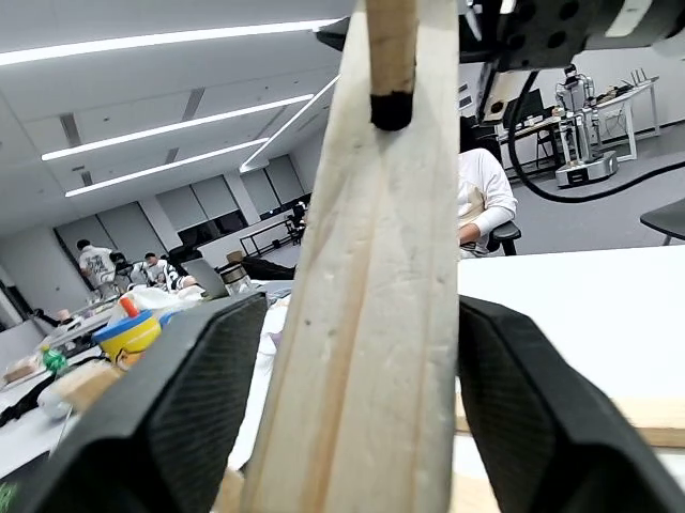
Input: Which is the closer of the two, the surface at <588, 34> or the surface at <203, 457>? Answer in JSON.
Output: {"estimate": "surface at <203, 457>"}
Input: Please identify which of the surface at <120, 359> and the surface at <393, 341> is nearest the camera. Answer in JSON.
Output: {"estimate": "surface at <393, 341>"}
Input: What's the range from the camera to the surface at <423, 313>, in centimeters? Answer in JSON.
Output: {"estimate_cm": 7.1}
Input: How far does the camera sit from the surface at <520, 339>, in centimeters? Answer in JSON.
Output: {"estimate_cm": 6.3}
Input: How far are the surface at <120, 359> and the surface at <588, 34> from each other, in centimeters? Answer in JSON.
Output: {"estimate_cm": 63.9}
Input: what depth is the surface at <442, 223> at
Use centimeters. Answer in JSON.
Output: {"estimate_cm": 7.9}
